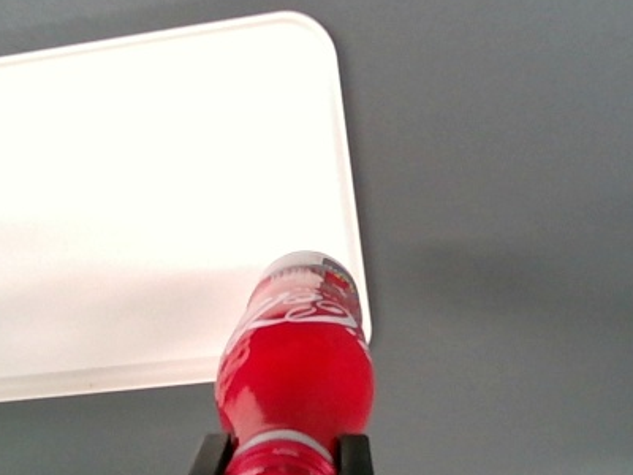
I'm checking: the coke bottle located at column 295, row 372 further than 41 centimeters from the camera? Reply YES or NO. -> NO.
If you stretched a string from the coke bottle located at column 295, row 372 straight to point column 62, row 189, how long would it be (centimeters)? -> 34.5
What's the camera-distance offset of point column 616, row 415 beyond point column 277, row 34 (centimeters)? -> 6.6
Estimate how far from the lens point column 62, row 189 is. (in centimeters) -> 45.8
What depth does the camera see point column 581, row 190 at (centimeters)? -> 44.7
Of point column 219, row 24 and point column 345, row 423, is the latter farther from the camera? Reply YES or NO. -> NO.
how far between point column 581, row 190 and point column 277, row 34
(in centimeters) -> 24.6
